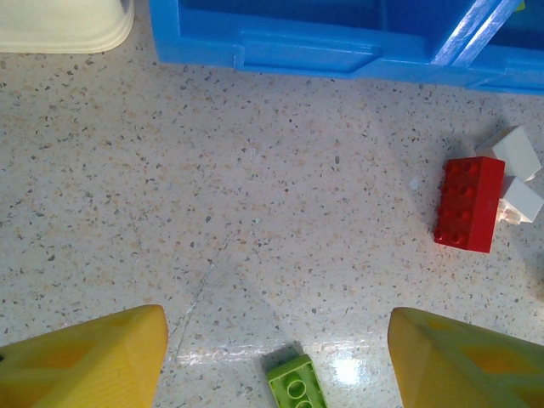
Asked which side of the loose red lego seen at (467, 204) the green lego seen at (296, 387) is on, which answer would be a lie, left or right?
A. left B. right
B

Is the pixel column number of the loose red lego seen at (467, 204) higher than that of the image's centre column?
A. yes B. no
A

